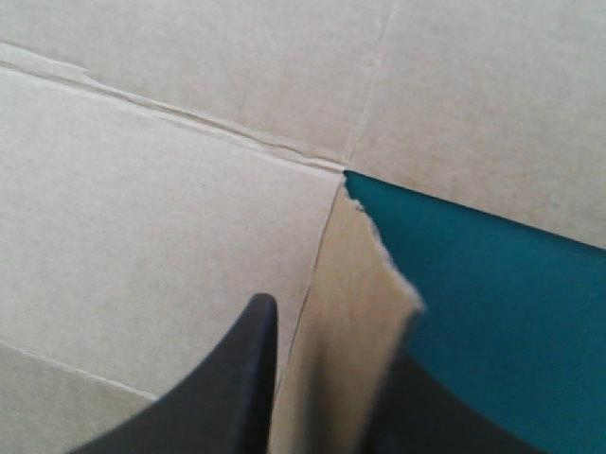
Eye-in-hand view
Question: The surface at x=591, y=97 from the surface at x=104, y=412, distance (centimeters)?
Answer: approx 20.9 cm

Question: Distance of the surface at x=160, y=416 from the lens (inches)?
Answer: 2.7 in or so.

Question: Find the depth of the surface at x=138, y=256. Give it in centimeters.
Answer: About 16.5 cm from the camera.

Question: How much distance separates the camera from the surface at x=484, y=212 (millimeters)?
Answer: The surface at x=484, y=212 sits about 138 mm away.

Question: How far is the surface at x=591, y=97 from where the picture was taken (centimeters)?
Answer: Its depth is about 12.1 cm.

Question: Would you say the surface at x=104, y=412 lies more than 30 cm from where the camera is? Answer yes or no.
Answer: No.

